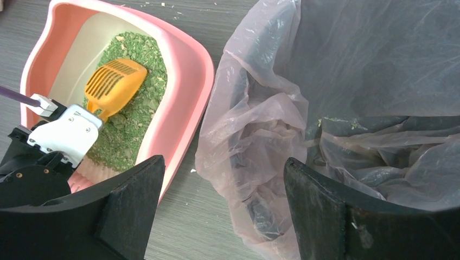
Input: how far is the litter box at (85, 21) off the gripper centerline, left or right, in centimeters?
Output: 23.3 centimeters to the left.
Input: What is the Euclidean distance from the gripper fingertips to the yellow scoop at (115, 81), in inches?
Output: Approximately 13.1 inches.
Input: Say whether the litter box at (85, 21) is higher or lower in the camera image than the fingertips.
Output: Higher.
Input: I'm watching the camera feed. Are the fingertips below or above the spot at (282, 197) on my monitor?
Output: Above.
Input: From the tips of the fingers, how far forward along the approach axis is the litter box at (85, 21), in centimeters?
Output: Approximately 31.1 centimeters.
